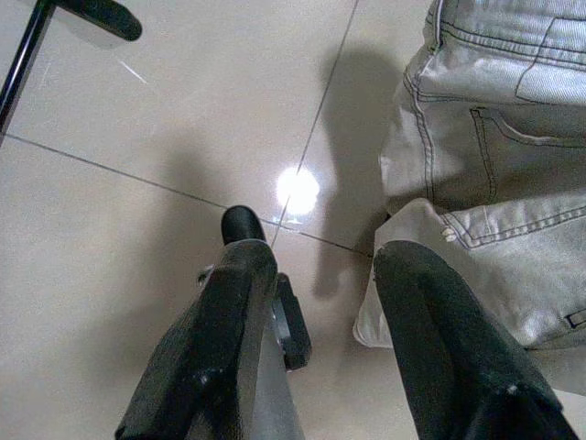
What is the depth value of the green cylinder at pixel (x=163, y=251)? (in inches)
I can't find the green cylinder in this picture.

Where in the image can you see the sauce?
I'd need a view that shows the sauce, and this one doesn't.

